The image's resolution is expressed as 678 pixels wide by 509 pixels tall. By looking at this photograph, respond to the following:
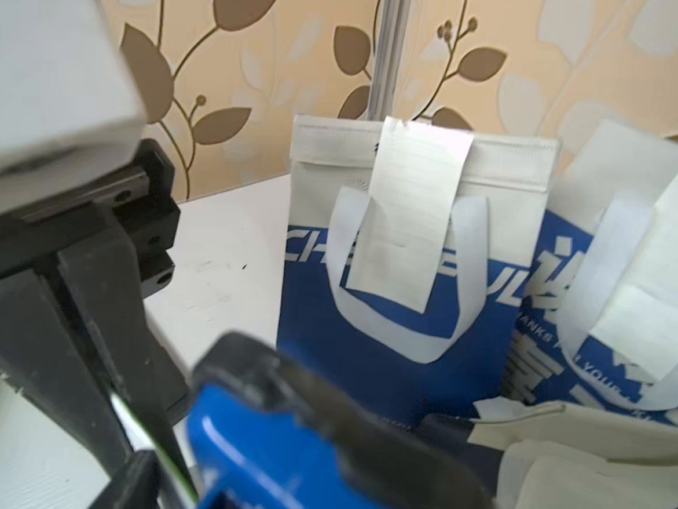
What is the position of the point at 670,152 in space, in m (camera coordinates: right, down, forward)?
(0.230, -0.068, 0.322)

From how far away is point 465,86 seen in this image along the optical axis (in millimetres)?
651

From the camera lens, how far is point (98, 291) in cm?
10.8

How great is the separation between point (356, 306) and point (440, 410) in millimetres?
118

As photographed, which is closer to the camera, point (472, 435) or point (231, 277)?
point (472, 435)

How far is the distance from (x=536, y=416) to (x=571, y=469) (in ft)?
0.104

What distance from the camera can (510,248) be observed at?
1.021 ft

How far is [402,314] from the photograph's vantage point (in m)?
0.352

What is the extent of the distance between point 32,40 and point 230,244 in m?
0.551

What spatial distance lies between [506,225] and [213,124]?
53.8cm

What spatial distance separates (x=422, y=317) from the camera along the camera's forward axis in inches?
13.64

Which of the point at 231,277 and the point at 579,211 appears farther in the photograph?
the point at 231,277

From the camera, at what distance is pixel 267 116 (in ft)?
2.358

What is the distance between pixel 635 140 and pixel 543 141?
0.301ft

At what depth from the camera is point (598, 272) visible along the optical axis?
1.162 ft

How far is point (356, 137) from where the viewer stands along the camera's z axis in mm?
320

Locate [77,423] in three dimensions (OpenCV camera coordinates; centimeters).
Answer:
(-7.4, 4.5, 10.0)

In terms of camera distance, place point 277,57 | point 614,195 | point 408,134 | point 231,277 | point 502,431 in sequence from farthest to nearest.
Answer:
point 277,57 > point 231,277 > point 614,195 > point 408,134 > point 502,431

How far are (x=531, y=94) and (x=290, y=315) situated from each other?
0.431 metres

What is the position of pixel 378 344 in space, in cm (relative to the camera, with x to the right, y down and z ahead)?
(3.3, 7.6, 37.0)

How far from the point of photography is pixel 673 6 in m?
0.431

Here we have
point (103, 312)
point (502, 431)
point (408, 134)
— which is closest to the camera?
point (103, 312)

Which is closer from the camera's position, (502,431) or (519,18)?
(502,431)
